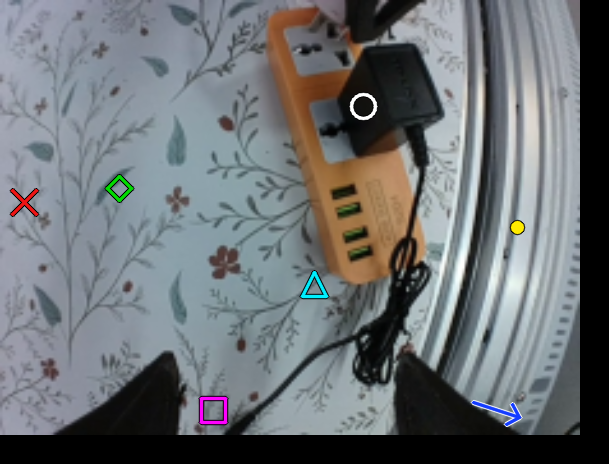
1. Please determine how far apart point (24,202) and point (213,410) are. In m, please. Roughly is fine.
approximately 0.19 m
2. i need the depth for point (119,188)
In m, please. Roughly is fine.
approximately 0.17 m
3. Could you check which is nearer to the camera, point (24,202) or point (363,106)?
point (363,106)
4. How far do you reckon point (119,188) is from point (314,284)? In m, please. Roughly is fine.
approximately 0.13 m
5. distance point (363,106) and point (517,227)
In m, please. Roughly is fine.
approximately 0.16 m
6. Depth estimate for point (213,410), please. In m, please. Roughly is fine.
approximately 0.17 m
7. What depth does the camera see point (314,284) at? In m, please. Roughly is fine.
approximately 0.18 m
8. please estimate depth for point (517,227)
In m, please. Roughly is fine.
approximately 0.19 m
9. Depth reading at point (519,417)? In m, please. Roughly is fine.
approximately 0.18 m
